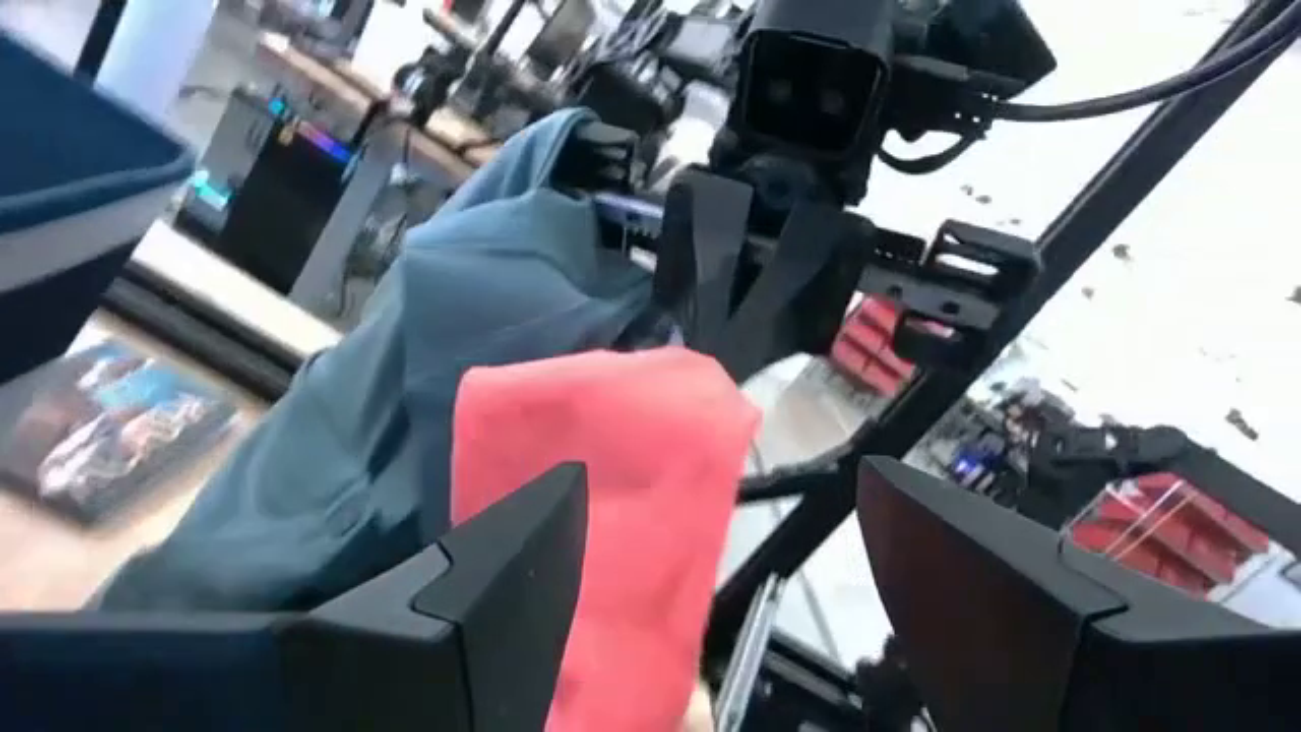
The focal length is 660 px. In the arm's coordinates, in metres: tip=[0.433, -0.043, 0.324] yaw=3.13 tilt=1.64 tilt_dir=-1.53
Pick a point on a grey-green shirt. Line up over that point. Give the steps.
Grey-green shirt: at (450, 348)
Where the gripper would land: below the image
Offset right in the image: about -0.064 m
Offset up in the image: about 0.119 m
Image right, in the arm's axes = (cos(yaw), sin(yaw)) = (cos(3.13), sin(3.13)) = (-1.000, 0.012)
Image up, in the arm's axes = (-sin(yaw), cos(yaw)) = (-0.012, -1.000)
Move = offset right * image right + offset up * image up = -0.064 * (-1.000, 0.012) + 0.119 * (-0.012, -1.000) = (0.063, -0.120) m
Target = tip + move = (0.433, -0.043) + (0.063, -0.120) = (0.496, -0.163) m
Distance to move = sqrt(0.063^2 + (-0.120)^2) = 0.136 m
Lined up already (within 0.02 m)? 0.136 >= 0.02, so no
